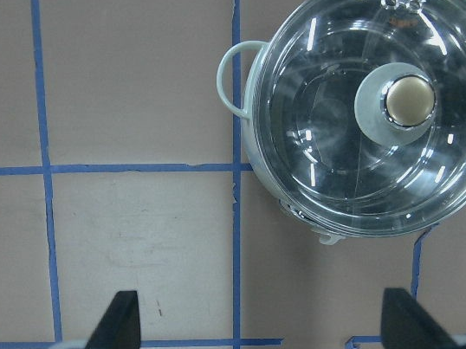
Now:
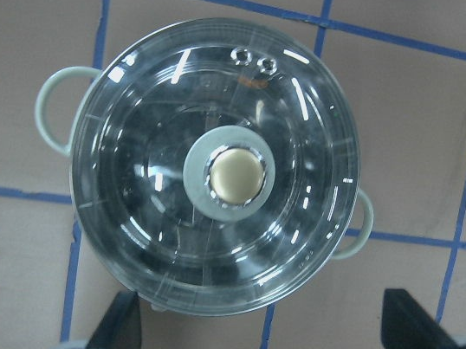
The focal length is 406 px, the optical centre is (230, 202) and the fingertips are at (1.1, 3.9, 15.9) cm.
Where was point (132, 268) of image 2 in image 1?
[313, 204]
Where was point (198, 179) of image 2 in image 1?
[370, 112]
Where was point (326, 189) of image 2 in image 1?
out of view
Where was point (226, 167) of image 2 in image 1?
[402, 92]
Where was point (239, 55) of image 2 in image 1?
[388, 1]
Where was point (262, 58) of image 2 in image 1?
[409, 0]
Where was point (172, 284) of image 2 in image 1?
[347, 216]
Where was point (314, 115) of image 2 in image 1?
[456, 51]
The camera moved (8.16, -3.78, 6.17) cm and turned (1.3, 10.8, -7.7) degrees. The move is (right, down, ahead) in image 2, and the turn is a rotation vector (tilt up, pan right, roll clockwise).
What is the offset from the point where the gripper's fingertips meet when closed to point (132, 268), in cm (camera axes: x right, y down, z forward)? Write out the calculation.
In image 1: (313, 204)
Lens distortion: small
Corrected for the turn = (313, 204) rotated by (-1.3, -10.8, 7.7) degrees = (234, 219)
Parallax in x = 234 − 132 = 102 px
Pixels from centre = 234 − 230 = 4 px
Depth = (focal length × move right − pixels from centre × move ahead) ÷ parallax = (406 × 8.16 − 4 × 6.17) ÷ 102 = (3312.96 − 24.68) ÷ 102 = 3288.28 ÷ 102 = 32.2 cm
Right of the camera = (x − centre x) × depth ÷ focal length = (132 − 230) × 32.2 ÷ 406 = -7.8 cm
Down from the camera = (y − centre y) × depth ÷ focal length = (268 − 202) × 32.2 ÷ 406 = 5.2 cm
From the fingertips = (right, down, depth) − fingertips = (-7.8, 5.2, 32.2) − (1.1, 3.9, 15.9) = (-8.9, 1.3, 16.3) cm
Between the fingers? no
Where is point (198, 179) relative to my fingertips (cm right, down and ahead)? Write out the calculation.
In image 1: (370, 112)
Lens distortion: small
Corrected for the turn = (370, 112) rotated by (-1.3, -10.8, 7.7) degrees = (298, 139)
Parallax in x = 298 − 198 = 100 px
Pixels from centre = 298 − 230 = 68 px
Depth = (focal length × move right − pixels from centre × move ahead) ÷ parallax = (406 × 8.16 − 68 × 6.17) ÷ 100 = (3312.96 − 419.56) ÷ 100 = 2893.4 ÷ 100 = 28.9 cm
Right of the camera = (x − centre x) × depth ÷ focal length = (198 − 230) × 28.9 ÷ 406 = -2.3 cm
Down from the camera = (y − centre y) × depth ÷ focal length = (179 − 202) × 28.9 ÷ 406 = -1.6 cm
From the fingertips = (right, down, depth) − fingertips = (-2.3, -1.6, 28.9) − (1.1, 3.9, 15.9) = (-3.4, -5.5, 13.0) cm
Between the fingers? no
